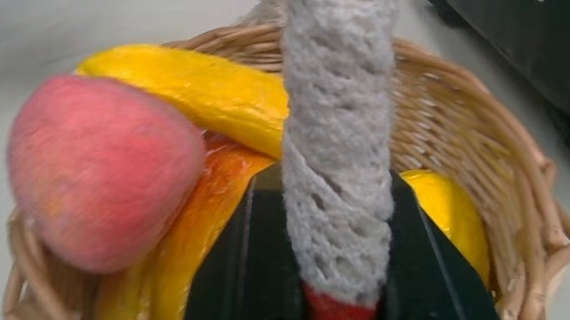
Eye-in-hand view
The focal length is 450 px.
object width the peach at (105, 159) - 5.2 cm.
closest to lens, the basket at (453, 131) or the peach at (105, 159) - The peach.
